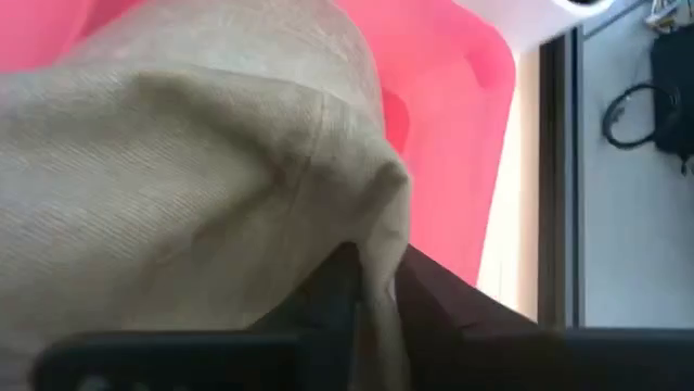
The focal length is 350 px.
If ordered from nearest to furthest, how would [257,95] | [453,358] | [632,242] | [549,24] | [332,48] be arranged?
1. [453,358]
2. [257,95]
3. [332,48]
4. [549,24]
5. [632,242]

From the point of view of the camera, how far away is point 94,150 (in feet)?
0.257

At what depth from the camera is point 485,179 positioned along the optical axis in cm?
16.4

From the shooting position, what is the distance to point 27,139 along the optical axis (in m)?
0.073

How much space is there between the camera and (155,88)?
0.079 meters

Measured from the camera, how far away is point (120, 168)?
0.081 m

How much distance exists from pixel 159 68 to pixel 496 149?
0.141 meters

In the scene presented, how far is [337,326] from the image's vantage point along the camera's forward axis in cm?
6.1

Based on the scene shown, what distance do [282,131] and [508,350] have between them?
0.066 metres

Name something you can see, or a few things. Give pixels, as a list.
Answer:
- red bin (455,130)

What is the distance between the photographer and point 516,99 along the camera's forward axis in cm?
25.2

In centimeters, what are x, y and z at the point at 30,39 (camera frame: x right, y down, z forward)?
(-12.9, -6.5, 14.4)

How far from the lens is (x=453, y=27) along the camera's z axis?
153mm

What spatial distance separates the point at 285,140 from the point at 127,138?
0.119ft

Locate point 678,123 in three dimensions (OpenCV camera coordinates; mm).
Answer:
(1517, -336, 1587)

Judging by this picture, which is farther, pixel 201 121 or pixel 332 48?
pixel 332 48

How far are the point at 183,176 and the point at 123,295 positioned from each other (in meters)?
0.032

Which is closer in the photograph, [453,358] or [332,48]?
[453,358]
